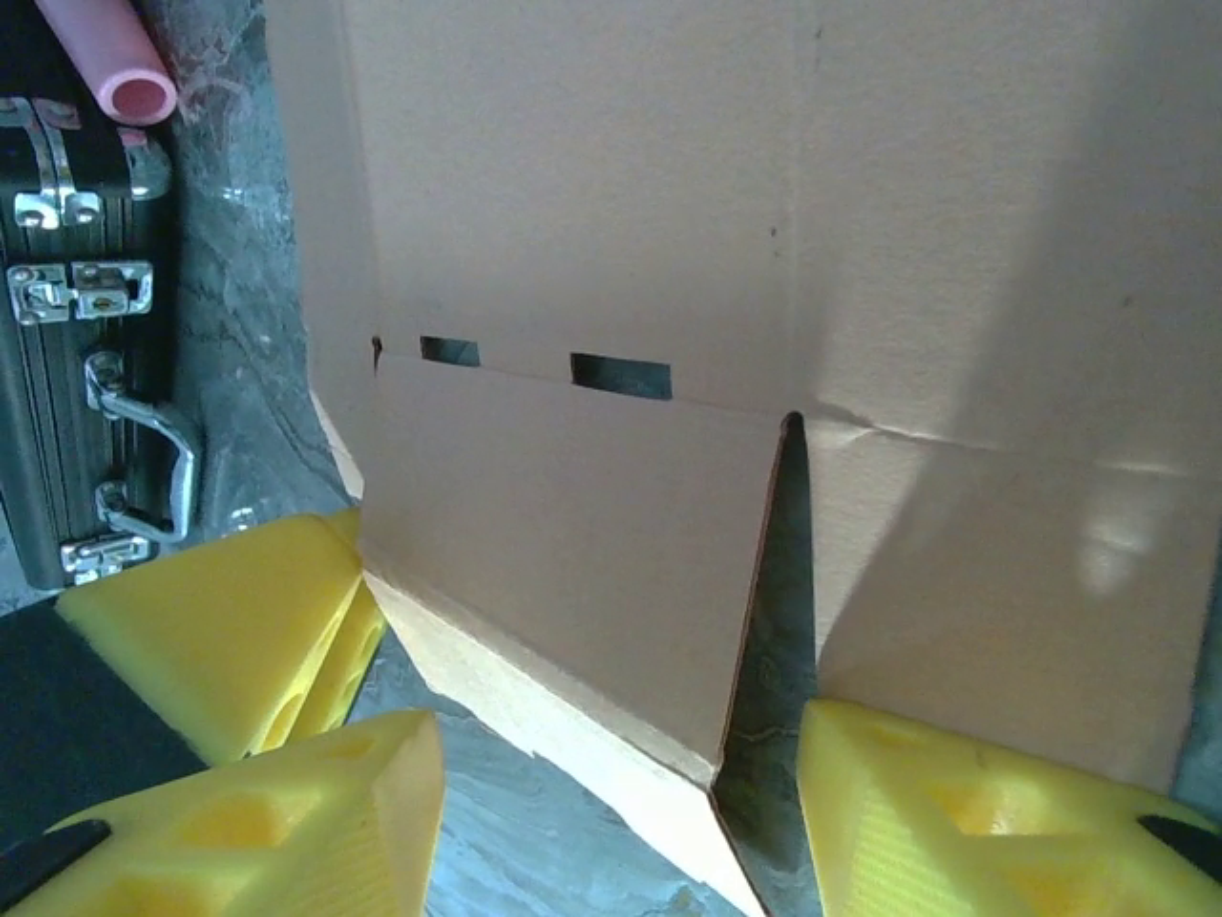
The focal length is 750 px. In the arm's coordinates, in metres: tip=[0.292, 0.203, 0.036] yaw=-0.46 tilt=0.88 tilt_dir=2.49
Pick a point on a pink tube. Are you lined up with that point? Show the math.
Pink tube: at (104, 37)
Going straight down, the gripper lands at: (686, 705)
Error right in the image ≈ -0.224 m
Error up in the image ≈ 0.121 m
Image right, in the arm's axes = (cos(yaw), sin(yaw)) = (cos(-0.46), sin(-0.46)) = (0.896, -0.444)
Image up, in the arm's axes = (-sin(yaw), cos(yaw)) = (0.444, 0.896)
Move = error right × image right + error up × image up = -0.224 × (0.896, -0.444) + 0.121 × (0.444, 0.896) = (-0.147, 0.208) m
Target = tip + move = (0.292, 0.203) + (-0.147, 0.208) = (0.145, 0.411) m
Distance to move = √((-0.147)² + 0.208²) = 0.255 m
Lined up (within 0.02 m)? 0.255 ≥ 0.02, so no
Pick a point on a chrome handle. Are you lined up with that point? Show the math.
Chrome handle: at (107, 396)
Going straight down, the gripper lands at: (686, 705)
Error right in the image ≈ -0.281 m
Error up in the image ≈ 0.006 m
Image right, in the arm's axes = (cos(yaw), sin(yaw)) = (cos(-0.46), sin(-0.46)) = (0.896, -0.444)
Image up, in the arm's axes = (-sin(yaw), cos(yaw)) = (0.444, 0.896)
Move = error right × image right + error up × image up = -0.281 × (0.896, -0.444) + 0.006 × (0.444, 0.896) = (-0.249, 0.130) m
Target = tip + move = (0.292, 0.203) + (-0.249, 0.130) = (0.043, 0.333) m
Distance to move = √((-0.249)² + 0.130²) = 0.281 m
Lined up (within 0.02 m)? 0.281 ≥ 0.02, so no
